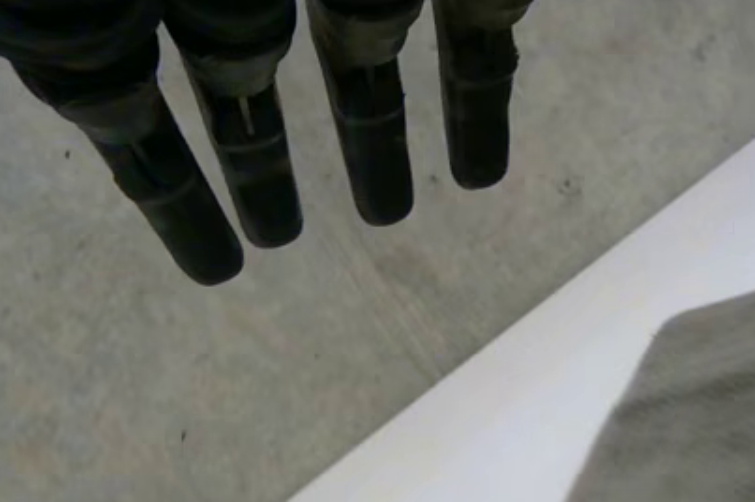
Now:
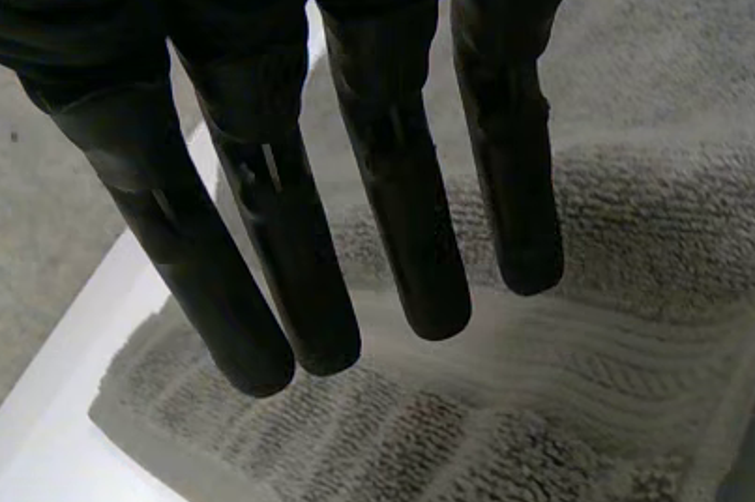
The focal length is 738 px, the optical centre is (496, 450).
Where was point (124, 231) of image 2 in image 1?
out of view
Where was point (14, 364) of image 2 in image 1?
out of view
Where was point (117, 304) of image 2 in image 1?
out of view
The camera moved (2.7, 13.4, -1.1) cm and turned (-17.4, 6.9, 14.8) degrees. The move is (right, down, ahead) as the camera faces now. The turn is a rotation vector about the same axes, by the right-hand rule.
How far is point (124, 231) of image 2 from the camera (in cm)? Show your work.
In image 1: out of view, so can't triangulate
Depth ≈ 62.8 cm
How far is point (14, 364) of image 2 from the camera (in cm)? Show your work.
In image 1: out of view, so can't triangulate
Depth ≈ 62.1 cm
